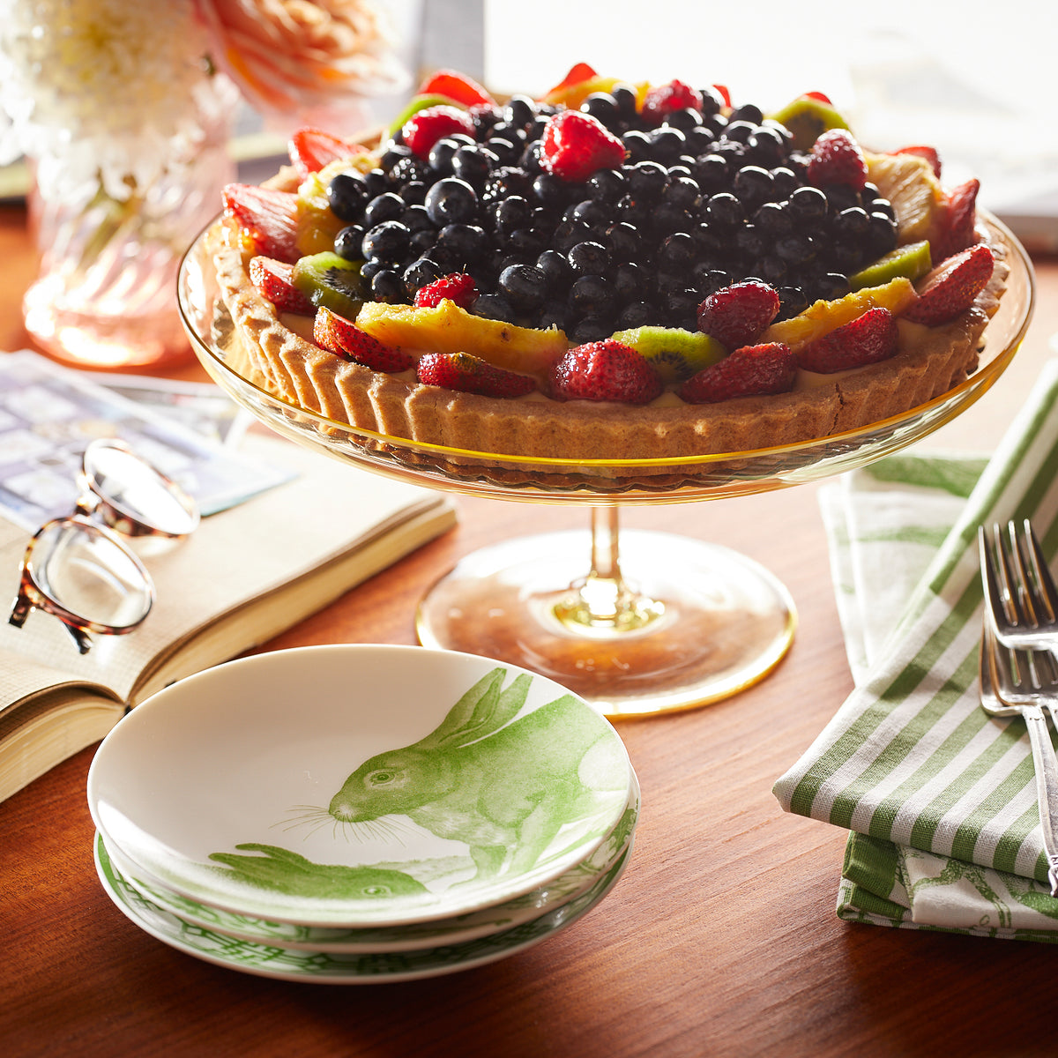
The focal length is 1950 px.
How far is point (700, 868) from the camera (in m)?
0.597
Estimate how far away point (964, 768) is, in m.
0.600
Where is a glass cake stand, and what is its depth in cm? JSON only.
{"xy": [603, 573], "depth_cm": 72.5}
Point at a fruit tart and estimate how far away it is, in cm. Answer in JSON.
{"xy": [604, 274], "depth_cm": 63.5}
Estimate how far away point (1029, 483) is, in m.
0.713
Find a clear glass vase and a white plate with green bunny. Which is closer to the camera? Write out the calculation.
Clear glass vase: at (126, 253), depth ~ 92.7 cm
White plate with green bunny: at (359, 784), depth ~ 57.1 cm
Compare the depths: 57.1 < 92.7
Closer to the camera: white plate with green bunny
